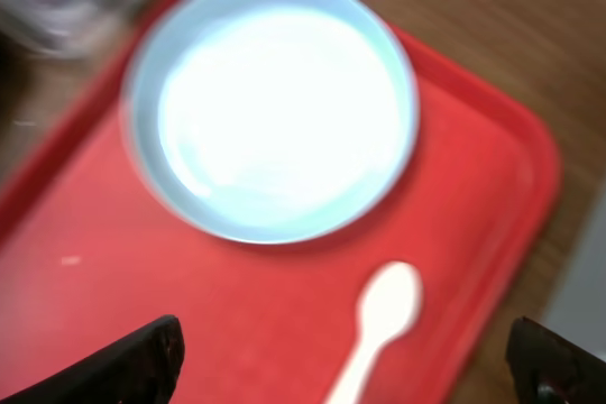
Seen from the wrist camera, is moving the white spoon at 377,320 toward the red serving tray at 159,293 a move to the right or to the left?
Options: left | right
left
Which direction, right or left, gets the white spoon at 377,320 over to the light blue plate at 272,117?
Options: left | right
left
If someone slid the light blue plate at 272,117 over to the white spoon at 377,320, would it travel up or down in the frame?
Options: up | down
down
Up or down in the image: which way must the light blue plate at 272,117 move to reach the red serving tray at 159,293?
Options: up | down
down
